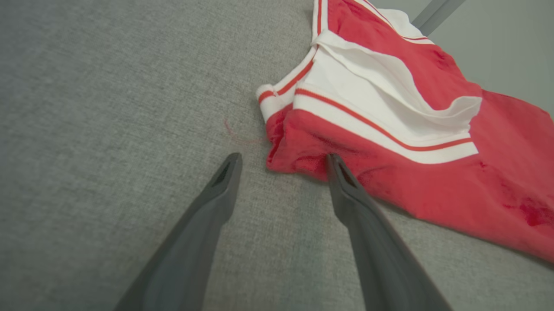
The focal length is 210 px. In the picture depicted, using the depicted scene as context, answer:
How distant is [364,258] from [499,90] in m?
0.95

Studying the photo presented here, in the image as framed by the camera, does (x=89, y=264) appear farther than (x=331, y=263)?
No

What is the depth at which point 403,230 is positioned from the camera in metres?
0.12

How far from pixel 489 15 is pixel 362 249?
777 millimetres

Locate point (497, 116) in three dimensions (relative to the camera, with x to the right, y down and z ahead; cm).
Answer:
(28.4, -3.9, 26.3)

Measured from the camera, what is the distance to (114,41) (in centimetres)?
10.5

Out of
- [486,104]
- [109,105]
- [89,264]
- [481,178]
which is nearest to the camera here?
[89,264]

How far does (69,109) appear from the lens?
0.275 feet

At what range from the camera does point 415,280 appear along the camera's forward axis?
0.05 m

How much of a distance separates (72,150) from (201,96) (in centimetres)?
5.7

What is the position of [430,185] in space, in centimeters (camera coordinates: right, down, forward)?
(9.8, 2.5, 13.4)

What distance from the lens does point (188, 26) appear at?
5.05 inches

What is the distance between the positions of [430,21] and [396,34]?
17.92 inches

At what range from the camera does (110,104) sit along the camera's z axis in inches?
3.56

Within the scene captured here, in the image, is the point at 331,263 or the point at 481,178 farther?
the point at 481,178

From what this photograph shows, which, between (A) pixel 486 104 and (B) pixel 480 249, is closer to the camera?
(B) pixel 480 249

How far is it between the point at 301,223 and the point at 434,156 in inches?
4.38

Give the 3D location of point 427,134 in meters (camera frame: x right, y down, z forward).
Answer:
(0.108, -0.010, 0.151)

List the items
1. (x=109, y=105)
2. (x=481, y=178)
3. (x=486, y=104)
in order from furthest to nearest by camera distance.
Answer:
1. (x=486, y=104)
2. (x=481, y=178)
3. (x=109, y=105)

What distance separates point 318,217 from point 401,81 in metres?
0.12

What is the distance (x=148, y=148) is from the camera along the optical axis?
0.291 ft

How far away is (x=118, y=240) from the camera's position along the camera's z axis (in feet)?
0.24

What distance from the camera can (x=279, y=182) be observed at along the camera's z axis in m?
0.10
